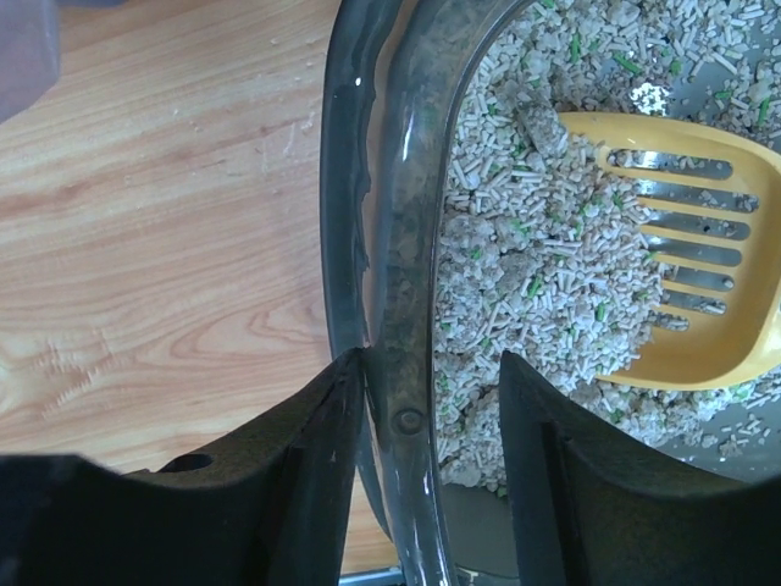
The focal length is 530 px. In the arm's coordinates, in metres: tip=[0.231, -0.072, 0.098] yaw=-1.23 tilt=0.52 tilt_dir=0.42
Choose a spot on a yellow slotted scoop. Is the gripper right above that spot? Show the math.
Yellow slotted scoop: at (734, 344)
Spot straight below the gripper: (432, 360)
Offset right in the image: about 0.114 m
Offset up in the image: about -0.018 m (measured parallel to the ground, though from here the point appears above the landing spot)
Image right, in the arm's axes = (cos(yaw), sin(yaw)) = (cos(-1.23), sin(-1.23)) = (0.334, -0.942)
Image up, in the arm's axes = (-sin(yaw), cos(yaw)) = (0.942, 0.334)
Move = offset right * image right + offset up * image up = 0.114 * (0.334, -0.942) + (-0.018) * (0.942, 0.334) = (0.021, -0.113) m
Goal = tip + move = (0.231, -0.072) + (0.021, -0.113) = (0.252, -0.185) m
Distance to move = sqrt(0.021^2 + (-0.113)^2) = 0.115 m
Lined up (within 0.02 m)? 0.115 >= 0.02, so no
